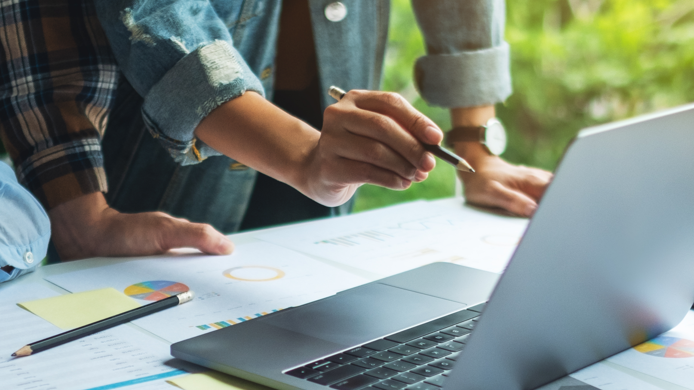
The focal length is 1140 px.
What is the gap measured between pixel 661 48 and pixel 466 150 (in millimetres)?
2084

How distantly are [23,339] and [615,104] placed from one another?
2.92m

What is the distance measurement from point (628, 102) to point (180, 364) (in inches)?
115

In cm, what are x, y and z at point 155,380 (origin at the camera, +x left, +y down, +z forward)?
(14, 14, 83)

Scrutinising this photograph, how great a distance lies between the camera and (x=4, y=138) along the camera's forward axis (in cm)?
139

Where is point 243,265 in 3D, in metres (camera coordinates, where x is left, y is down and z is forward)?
(0.11, 0.07, 1.15)

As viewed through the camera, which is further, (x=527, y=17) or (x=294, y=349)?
(x=527, y=17)

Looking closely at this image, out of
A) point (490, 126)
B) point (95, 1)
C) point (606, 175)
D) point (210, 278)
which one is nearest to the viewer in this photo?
point (606, 175)

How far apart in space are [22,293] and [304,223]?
0.37 meters

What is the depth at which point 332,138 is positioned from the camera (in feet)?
3.51

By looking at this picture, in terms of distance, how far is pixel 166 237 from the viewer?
3.88 feet

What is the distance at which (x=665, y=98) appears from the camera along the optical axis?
136 inches

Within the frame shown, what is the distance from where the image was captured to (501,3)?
1.67m

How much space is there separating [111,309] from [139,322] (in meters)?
0.04

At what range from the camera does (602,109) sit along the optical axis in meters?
3.64

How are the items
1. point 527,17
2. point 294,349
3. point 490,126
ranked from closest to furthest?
point 294,349, point 490,126, point 527,17

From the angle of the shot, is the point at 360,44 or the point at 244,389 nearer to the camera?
the point at 244,389

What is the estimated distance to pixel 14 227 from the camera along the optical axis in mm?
1101

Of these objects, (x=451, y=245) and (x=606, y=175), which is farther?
(x=451, y=245)

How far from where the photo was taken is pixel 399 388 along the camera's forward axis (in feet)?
2.60

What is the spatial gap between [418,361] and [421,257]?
34 centimetres

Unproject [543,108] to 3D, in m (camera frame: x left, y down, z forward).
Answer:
(-0.62, -0.27, 3.71)

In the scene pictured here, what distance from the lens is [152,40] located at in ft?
4.18
